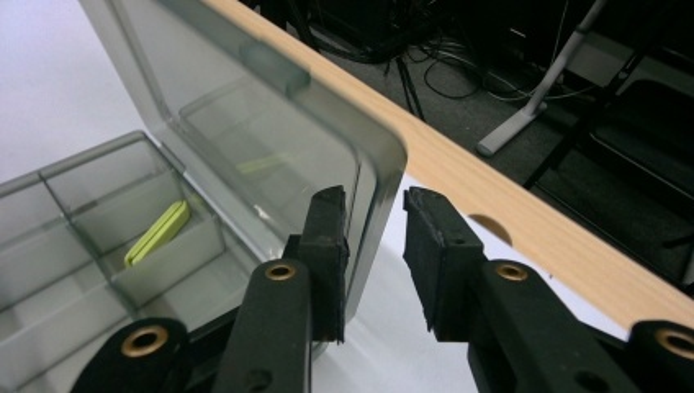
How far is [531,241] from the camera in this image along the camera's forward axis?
317mm

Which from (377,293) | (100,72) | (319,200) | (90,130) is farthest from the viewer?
(100,72)

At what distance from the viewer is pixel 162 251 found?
0.197 metres

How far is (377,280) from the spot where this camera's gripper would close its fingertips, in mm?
144

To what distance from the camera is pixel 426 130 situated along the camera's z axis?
0.392 meters

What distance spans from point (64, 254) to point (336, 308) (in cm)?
21.1

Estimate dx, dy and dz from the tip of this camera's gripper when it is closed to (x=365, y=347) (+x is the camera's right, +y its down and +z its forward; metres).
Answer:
(0.003, 0.085, 0.106)

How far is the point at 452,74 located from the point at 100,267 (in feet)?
5.540

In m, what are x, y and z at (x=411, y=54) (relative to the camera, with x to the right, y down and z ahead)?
(0.319, -0.687, 1.711)

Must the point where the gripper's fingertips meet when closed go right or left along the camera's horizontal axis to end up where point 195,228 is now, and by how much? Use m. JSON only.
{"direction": "left", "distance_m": 0.096}

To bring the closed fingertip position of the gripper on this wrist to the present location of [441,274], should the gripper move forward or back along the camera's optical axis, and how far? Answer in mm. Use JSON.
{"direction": "back", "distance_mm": 36}

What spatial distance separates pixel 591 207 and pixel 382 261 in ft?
4.287

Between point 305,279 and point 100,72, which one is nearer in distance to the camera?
point 305,279

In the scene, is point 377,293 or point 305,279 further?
point 377,293

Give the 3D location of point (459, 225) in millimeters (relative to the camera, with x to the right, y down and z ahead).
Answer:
(26, 6, 82)

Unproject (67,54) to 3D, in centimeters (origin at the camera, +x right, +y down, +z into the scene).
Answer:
(-27.9, -14.3, 35.3)

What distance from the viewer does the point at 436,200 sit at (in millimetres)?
94

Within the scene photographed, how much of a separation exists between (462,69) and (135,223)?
5.658ft

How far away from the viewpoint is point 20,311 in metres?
0.203

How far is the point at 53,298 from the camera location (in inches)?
8.26

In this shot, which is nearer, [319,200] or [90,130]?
[319,200]

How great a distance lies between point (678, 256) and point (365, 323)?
1.444 m

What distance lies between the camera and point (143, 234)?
245 millimetres

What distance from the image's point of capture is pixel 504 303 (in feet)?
0.198

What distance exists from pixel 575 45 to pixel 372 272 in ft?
4.545

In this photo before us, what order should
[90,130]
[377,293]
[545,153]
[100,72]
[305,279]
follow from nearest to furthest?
[305,279] < [377,293] < [90,130] < [100,72] < [545,153]

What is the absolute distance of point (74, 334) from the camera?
18.5 centimetres
